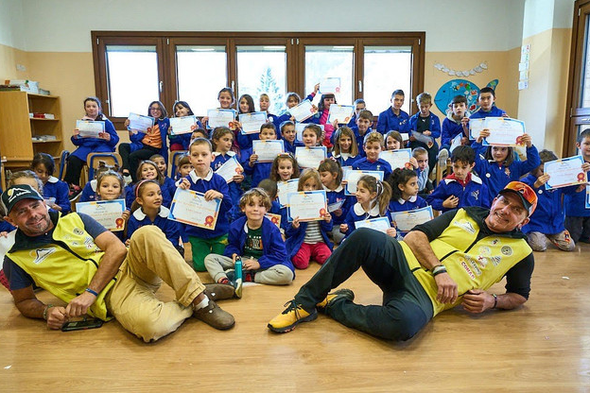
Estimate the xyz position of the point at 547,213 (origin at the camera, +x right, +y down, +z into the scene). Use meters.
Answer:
(2.38, 0.16, 3.92)

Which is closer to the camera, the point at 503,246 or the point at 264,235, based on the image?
the point at 503,246

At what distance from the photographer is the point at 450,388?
67.1 inches

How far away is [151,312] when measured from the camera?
2137 millimetres

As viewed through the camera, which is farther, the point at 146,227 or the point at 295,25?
the point at 295,25

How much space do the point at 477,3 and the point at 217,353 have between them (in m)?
7.38

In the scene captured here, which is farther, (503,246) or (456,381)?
(503,246)

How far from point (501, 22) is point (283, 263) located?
21.3 feet

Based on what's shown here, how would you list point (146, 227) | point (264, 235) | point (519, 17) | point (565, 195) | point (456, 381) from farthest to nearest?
point (519, 17), point (565, 195), point (264, 235), point (146, 227), point (456, 381)

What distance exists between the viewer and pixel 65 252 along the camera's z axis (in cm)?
225

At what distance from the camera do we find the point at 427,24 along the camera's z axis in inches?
282

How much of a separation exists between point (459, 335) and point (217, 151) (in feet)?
9.32

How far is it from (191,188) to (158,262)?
1294 mm

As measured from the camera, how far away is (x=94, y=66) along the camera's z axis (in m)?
7.05

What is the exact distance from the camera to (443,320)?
233cm

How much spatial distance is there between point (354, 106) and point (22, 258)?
3971 millimetres

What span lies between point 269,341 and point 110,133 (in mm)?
4566

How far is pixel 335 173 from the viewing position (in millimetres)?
3846

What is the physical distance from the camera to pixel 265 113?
4890mm

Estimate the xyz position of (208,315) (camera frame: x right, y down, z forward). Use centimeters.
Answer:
(-47, 64, 230)

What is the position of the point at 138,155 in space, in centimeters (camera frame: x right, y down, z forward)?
(-196, -51, 536)

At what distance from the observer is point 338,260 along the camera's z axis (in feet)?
6.94

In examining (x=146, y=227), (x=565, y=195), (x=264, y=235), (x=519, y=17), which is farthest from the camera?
(x=519, y=17)
